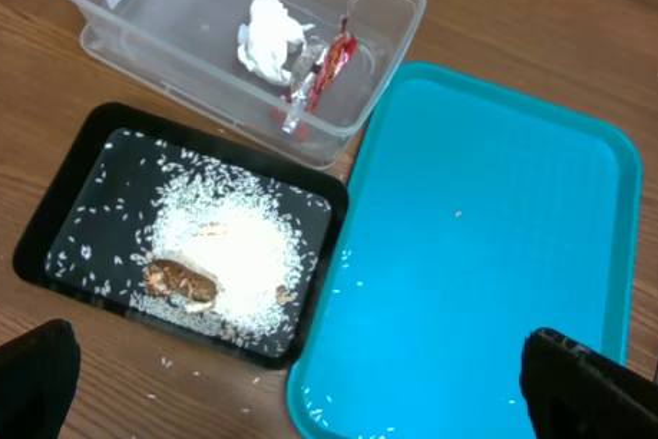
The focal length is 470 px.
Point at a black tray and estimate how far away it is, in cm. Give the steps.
Location: (124, 128)
Edges: (52, 184), (321, 279)
Size in pixels = √((321 - 52)² + (279 - 184)²) = 285 px
True size ≈ 27.7 cm
Depth = focal length × true size / size in pixels = 470 × 27.7 / 285 = 45.7 cm
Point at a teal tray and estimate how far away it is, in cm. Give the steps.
Location: (488, 247)
Edges: (340, 241), (626, 331)
Size in pixels = √((626 - 340)² + (331 - 241)²) = 300 px
True size ≈ 30.0 cm
Depth = focal length × true size / size in pixels = 470 × 30.0 / 300 = 47.0 cm
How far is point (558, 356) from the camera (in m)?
0.083
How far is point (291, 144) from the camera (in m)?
0.489
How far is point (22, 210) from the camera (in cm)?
45.0
